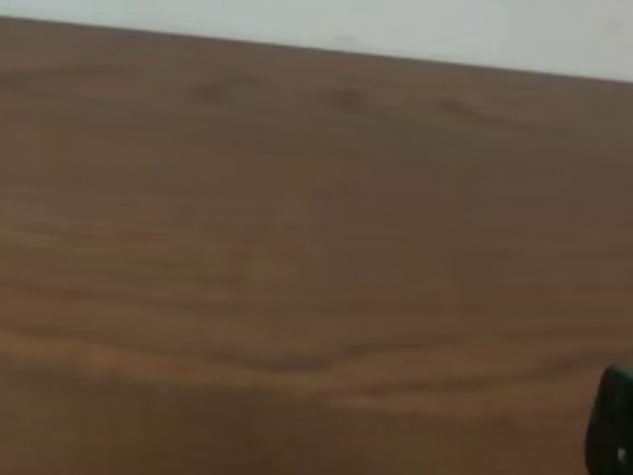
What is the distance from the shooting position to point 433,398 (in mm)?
353

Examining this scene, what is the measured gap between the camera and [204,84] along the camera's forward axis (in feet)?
1.770

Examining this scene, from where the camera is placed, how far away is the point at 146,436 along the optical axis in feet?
0.995

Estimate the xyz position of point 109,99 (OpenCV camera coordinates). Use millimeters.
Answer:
(-131, -87, 499)

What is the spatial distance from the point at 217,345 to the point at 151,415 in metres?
0.049

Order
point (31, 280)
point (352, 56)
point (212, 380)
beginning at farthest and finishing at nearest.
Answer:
1. point (352, 56)
2. point (31, 280)
3. point (212, 380)

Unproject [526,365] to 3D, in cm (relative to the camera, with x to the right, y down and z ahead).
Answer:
(8.7, 5.4, 38.1)

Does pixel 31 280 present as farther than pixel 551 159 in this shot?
No

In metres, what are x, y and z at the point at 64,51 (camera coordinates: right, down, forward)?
(-0.175, -0.129, 0.541)

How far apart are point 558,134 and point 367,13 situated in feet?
0.502

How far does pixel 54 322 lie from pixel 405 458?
0.490ft

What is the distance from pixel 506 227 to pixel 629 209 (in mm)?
87

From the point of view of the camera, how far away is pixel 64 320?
0.340 metres

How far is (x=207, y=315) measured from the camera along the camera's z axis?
1.188ft

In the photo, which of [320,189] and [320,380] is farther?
[320,189]

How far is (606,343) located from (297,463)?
170 millimetres

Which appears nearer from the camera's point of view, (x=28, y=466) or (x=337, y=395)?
(x=28, y=466)

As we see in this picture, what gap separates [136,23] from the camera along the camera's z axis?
0.578 meters

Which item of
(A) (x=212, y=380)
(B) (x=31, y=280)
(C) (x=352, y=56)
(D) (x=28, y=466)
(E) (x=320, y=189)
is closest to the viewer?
(D) (x=28, y=466)

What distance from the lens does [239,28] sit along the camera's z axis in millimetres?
590

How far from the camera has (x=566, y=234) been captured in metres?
0.472

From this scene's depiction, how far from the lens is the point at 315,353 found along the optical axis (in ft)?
1.177
